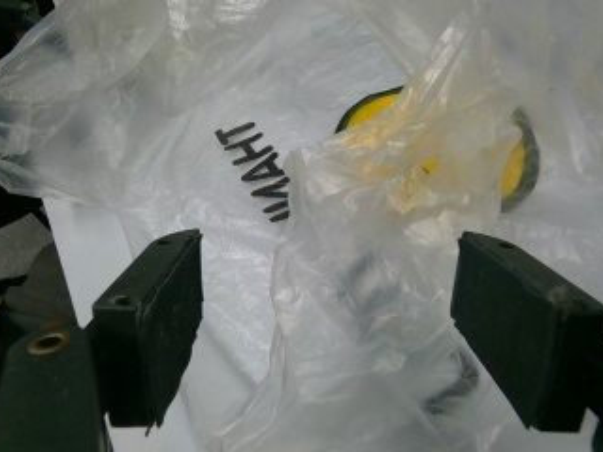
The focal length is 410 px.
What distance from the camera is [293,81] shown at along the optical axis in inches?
11.58

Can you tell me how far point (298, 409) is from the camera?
153 mm

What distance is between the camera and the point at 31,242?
4.719ft

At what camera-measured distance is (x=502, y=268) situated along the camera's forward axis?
0.270 ft

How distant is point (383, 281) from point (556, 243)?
6.9 centimetres

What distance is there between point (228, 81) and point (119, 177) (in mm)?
113

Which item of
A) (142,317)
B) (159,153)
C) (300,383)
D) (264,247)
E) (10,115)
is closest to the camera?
(142,317)

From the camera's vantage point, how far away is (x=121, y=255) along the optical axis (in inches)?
9.61

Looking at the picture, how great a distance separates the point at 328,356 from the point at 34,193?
0.222 m

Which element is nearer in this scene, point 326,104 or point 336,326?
point 336,326

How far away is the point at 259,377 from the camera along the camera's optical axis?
0.166 metres

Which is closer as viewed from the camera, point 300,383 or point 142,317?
point 142,317

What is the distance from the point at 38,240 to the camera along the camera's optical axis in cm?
142.6

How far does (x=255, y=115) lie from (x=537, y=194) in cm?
18.1

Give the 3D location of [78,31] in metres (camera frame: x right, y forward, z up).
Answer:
(-0.145, 0.259, 0.127)

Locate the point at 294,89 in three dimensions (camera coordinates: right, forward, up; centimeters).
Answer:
(-0.5, 28.8, 9.6)

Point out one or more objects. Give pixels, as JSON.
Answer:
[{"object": "plastic bag", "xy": [379, 245]}]

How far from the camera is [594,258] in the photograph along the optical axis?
156 millimetres
